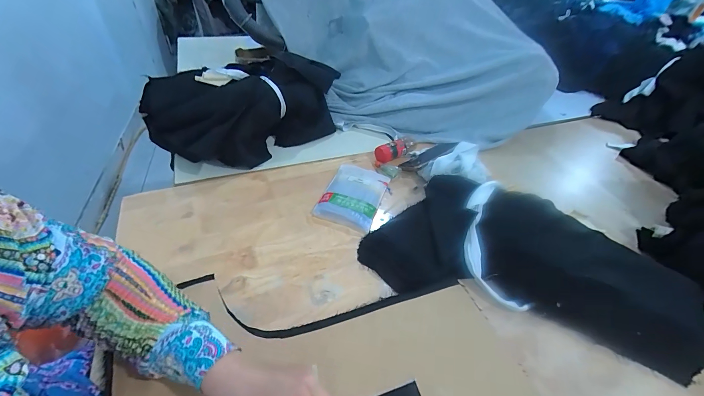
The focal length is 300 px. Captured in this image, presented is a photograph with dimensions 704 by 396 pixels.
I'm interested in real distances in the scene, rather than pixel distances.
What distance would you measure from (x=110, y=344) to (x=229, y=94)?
535 mm

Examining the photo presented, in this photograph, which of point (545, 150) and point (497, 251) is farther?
point (545, 150)

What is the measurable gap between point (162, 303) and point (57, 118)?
7.799 feet

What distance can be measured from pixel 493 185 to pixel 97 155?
91.42 inches

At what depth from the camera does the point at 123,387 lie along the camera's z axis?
0.315 metres

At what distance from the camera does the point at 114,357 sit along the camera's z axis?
0.336 m

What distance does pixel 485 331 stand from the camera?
1.342ft

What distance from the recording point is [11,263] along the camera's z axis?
203mm

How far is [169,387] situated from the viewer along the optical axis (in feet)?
1.046

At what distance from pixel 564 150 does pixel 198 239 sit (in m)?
0.967

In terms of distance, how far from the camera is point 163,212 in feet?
1.819

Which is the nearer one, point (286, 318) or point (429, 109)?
point (286, 318)

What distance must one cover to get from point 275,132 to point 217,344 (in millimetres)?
588

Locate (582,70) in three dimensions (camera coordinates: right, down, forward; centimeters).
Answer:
(92.0, -50.8, 119.9)

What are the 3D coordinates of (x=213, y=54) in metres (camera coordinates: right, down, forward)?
(-0.616, -0.637, 1.337)

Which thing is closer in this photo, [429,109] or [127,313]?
[127,313]

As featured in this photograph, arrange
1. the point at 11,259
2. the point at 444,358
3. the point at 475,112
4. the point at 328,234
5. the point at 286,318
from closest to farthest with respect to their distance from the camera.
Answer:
the point at 11,259
the point at 444,358
the point at 286,318
the point at 328,234
the point at 475,112

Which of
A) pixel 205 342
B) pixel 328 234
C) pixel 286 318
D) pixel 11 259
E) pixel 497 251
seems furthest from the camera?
pixel 328 234

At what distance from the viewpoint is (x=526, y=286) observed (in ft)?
1.494

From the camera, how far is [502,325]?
42.4 centimetres

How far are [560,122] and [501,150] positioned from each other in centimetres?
34.5

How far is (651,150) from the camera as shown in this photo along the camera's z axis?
80.2 cm

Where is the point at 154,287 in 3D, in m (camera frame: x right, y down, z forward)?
(-0.203, 0.092, 0.308)
